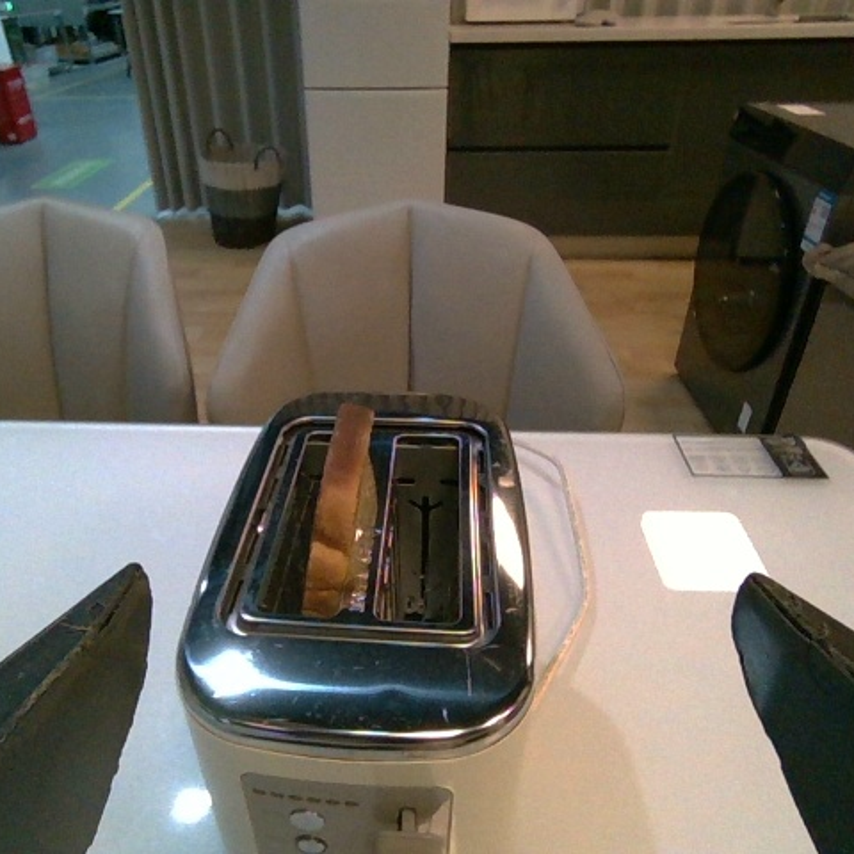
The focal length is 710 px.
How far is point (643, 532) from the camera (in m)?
0.64
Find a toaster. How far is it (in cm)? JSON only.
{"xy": [353, 730], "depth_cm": 26.6}
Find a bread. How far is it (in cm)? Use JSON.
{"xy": [340, 529], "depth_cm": 33.0}
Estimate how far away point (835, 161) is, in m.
1.58
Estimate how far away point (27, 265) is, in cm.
95.2
